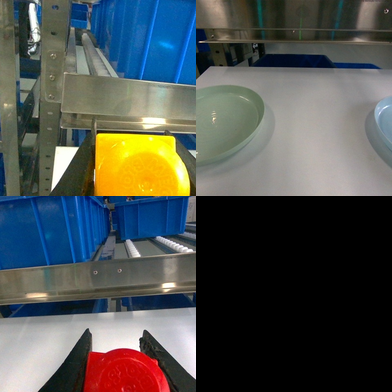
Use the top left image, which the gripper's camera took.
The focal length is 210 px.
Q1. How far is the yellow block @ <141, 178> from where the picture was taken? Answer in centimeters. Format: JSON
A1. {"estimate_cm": 6.3}

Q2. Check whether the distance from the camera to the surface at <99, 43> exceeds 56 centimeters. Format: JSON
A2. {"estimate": true}

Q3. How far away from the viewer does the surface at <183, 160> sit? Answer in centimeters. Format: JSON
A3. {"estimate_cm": 7.2}

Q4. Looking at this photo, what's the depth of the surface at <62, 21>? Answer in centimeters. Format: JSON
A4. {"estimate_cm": 37.8}

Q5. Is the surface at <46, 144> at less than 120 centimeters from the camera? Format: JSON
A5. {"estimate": true}

